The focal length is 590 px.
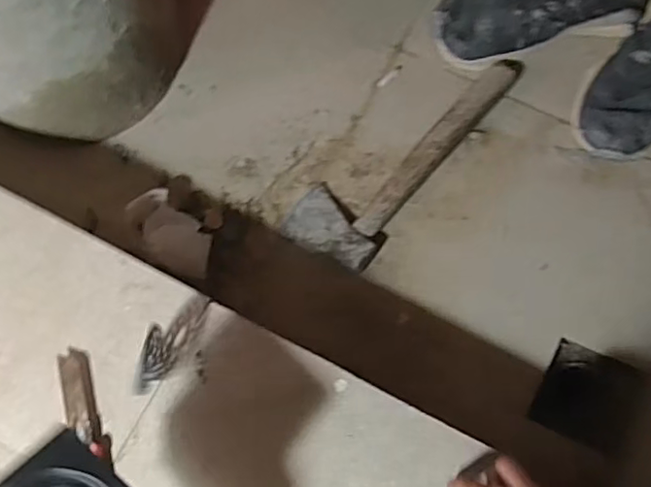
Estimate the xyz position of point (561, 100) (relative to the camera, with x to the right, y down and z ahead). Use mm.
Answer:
(285, -169, 742)

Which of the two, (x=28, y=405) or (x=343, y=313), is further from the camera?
(x=343, y=313)

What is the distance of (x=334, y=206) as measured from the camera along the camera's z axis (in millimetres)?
692

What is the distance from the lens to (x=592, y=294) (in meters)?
0.664

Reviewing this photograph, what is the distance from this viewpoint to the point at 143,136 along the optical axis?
0.739 metres

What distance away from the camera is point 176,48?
76.4cm

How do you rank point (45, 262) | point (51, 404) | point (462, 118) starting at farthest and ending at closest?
point (462, 118) > point (45, 262) > point (51, 404)

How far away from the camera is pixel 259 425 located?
0.498 m

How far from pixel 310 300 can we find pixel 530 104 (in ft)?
1.199

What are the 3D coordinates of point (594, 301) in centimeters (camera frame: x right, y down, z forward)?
(30.2, 6.7, 66.2)

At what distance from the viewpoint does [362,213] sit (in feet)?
2.281

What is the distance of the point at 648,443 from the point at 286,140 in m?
0.519

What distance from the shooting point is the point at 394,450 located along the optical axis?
0.490 metres

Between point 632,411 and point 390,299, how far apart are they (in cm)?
28.2

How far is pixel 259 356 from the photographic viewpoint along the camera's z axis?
0.517 m

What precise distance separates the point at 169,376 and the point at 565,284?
441 mm

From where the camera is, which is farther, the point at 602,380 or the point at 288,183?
the point at 288,183

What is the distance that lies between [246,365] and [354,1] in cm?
52.8

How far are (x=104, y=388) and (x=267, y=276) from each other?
215mm

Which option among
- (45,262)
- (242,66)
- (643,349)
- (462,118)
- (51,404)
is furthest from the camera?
(242,66)

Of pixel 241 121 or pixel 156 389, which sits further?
pixel 241 121

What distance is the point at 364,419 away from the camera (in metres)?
0.498

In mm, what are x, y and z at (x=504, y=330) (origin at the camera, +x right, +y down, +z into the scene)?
(197, 97, 643)
